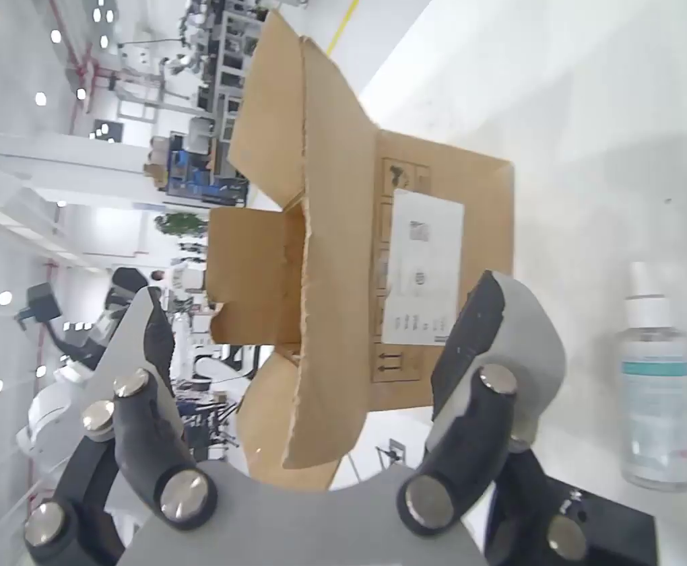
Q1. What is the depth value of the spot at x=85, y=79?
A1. Roughly 6.49 m

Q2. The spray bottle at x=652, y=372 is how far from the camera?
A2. Roughly 0.20 m

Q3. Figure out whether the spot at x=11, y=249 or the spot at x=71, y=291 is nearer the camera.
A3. The spot at x=11, y=249

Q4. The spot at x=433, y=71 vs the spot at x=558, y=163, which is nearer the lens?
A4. The spot at x=558, y=163

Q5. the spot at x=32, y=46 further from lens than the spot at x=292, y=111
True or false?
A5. True

